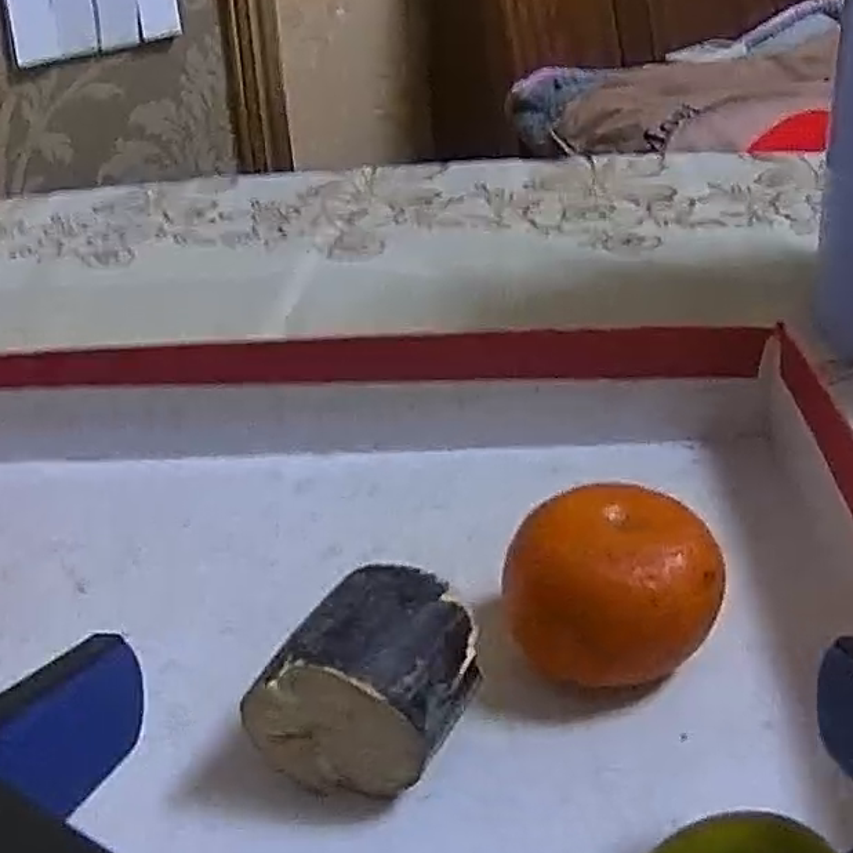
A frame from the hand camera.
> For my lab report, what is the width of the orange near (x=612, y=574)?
4.3cm
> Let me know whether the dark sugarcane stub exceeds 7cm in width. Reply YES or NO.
NO
